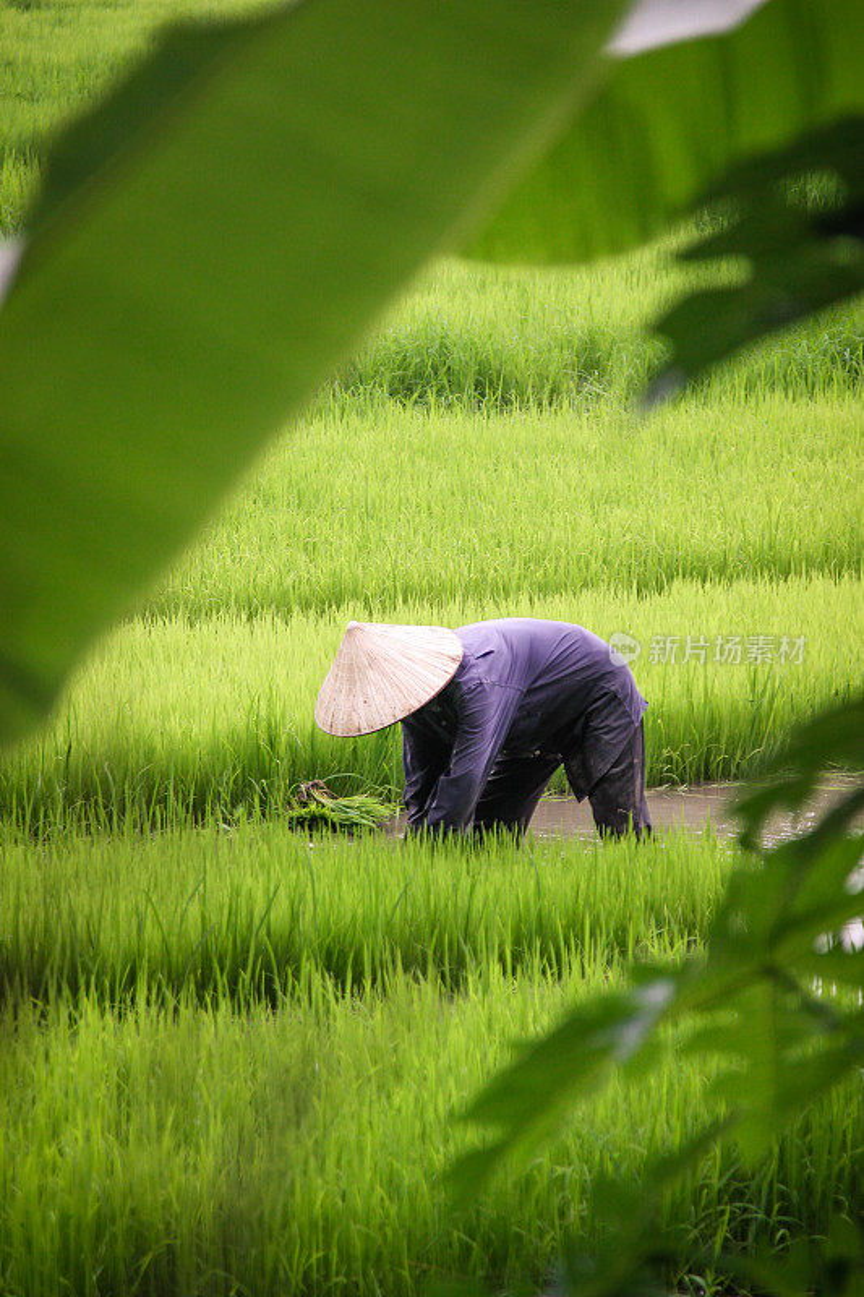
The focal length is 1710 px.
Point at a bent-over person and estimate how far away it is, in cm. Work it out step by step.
Location: (496, 719)
Edges: (328, 676), (642, 757)
Span in pixels = √((642 - 328)² + (757 - 676)²) = 324 px
Actual span ≈ 94.8 cm
Depth = focal length × actual span / span in pixels = 1710 × 94.8 / 324 = 500.3 cm
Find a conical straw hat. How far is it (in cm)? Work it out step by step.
Location: (384, 675)
Edges: (315, 717), (454, 634)
Span in pixels = √((454 - 315)² + (717 - 634)²) = 162 px
Actual span ≈ 44.7 cm
Depth = focal length × actual span / span in pixels = 1710 × 44.7 / 162 = 471.8 cm
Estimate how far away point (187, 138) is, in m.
1.983
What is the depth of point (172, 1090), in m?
3.541
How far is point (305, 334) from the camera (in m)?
1.985
